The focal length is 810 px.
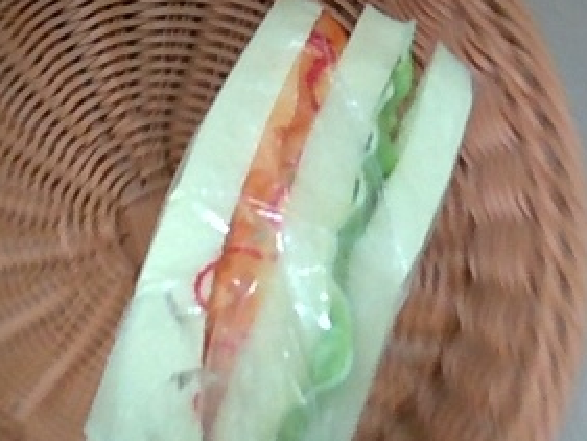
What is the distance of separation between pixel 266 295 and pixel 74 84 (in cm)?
18.6

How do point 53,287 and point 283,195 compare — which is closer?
point 283,195

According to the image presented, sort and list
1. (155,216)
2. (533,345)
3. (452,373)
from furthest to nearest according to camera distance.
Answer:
(155,216) > (452,373) > (533,345)

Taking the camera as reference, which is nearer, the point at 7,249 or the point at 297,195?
the point at 297,195

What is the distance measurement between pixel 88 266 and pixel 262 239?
0.604 feet

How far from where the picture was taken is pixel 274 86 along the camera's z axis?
0.492ft

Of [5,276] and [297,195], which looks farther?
[5,276]

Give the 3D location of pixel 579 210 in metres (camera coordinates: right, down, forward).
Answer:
(0.085, -0.003, 0.236)

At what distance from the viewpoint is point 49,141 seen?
0.300 metres

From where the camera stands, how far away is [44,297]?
1.021ft

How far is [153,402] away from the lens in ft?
0.424

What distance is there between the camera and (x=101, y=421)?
12.9cm

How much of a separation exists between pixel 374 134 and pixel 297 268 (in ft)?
0.102

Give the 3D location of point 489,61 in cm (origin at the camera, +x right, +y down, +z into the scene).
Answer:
(5.9, -4.8, 23.9)

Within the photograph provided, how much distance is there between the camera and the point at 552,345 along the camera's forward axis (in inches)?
9.78

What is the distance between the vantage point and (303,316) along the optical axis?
13.4 cm

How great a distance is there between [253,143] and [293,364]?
4.0cm

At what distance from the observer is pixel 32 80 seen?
295mm

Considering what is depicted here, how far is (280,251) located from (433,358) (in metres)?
0.159

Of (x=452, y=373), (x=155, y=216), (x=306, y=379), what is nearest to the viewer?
(x=306, y=379)

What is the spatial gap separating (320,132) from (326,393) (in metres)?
0.046

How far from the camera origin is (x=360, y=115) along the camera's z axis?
0.150m

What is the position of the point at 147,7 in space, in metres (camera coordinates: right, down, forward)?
(-0.052, -0.075, 0.283)
